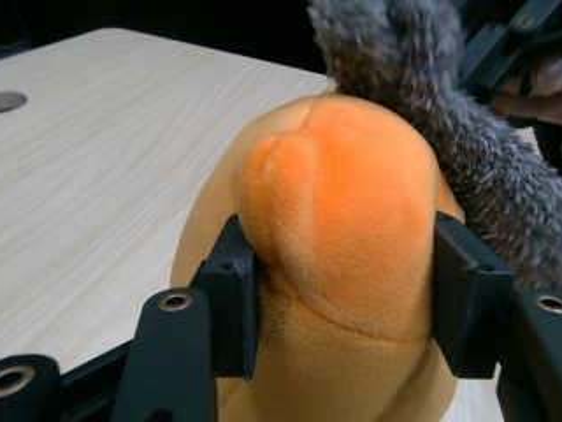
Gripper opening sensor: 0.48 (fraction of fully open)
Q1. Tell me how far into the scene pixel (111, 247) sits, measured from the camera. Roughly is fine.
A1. 24 cm

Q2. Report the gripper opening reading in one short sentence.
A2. The gripper opening reads 0.48 of fully open.

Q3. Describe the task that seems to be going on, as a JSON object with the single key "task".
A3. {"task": "gripping a soft orange plush toy"}

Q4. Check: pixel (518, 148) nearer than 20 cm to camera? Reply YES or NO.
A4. YES

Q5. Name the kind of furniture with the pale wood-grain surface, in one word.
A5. Table

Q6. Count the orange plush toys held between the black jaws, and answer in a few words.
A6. Just one plush toy.

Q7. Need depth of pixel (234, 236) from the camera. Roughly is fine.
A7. 9 cm

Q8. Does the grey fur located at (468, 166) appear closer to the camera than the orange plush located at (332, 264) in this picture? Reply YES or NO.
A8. NO

